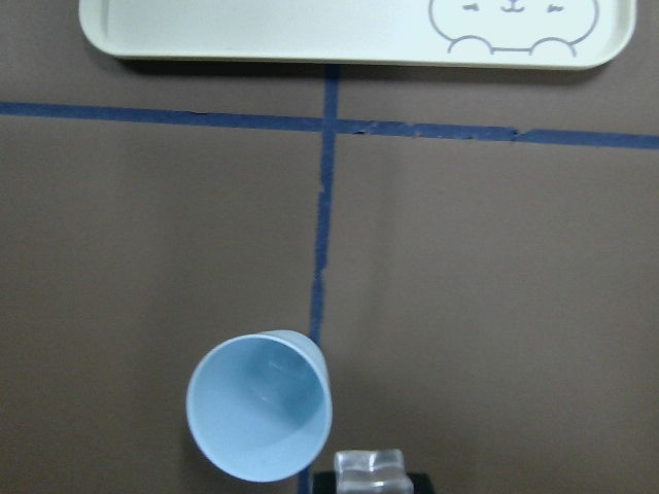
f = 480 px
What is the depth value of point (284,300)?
334 millimeters from the camera.
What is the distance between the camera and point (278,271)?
335 millimeters.
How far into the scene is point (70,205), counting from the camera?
Roughly 347 millimeters from the viewpoint.
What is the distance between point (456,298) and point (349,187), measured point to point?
Close to 106 millimeters.
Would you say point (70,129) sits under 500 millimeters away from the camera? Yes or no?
yes
